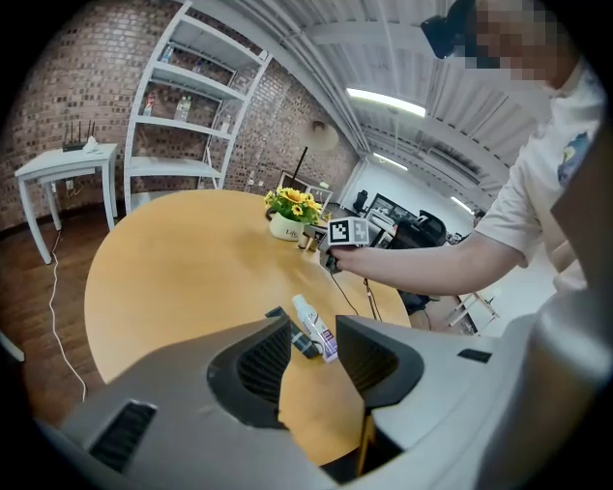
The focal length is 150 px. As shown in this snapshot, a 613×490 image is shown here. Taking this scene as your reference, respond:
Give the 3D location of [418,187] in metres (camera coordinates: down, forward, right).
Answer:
(-2.058, 4.202, 3.982)

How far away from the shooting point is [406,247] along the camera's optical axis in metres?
1.050

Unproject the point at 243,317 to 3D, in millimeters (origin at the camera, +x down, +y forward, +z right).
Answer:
(132, 239, -115)

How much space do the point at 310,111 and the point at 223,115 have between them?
6.151ft

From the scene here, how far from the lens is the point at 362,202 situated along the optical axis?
17.356ft

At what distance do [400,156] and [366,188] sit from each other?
1764 millimetres

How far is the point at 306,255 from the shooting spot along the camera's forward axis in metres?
0.499

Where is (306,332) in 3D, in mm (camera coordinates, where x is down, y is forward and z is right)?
(170, 257, 0)

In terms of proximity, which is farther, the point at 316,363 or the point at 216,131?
the point at 216,131

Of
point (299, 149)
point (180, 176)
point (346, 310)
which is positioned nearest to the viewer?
point (346, 310)

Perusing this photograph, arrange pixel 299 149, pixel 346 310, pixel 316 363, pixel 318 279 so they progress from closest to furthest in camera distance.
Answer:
pixel 316 363
pixel 346 310
pixel 318 279
pixel 299 149

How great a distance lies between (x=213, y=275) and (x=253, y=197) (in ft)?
1.907

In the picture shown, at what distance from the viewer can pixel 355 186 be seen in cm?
552.5

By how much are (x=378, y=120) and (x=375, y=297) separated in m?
4.524

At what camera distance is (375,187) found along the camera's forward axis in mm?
5080

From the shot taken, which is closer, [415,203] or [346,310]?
[346,310]

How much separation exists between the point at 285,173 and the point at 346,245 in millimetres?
3020

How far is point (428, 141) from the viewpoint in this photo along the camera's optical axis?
2393 mm

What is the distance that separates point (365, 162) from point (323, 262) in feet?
20.222

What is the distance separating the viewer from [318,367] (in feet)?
0.696

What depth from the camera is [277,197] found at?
47.1 centimetres

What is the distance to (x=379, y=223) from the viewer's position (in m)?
2.160

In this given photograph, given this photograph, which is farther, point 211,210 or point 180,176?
point 180,176
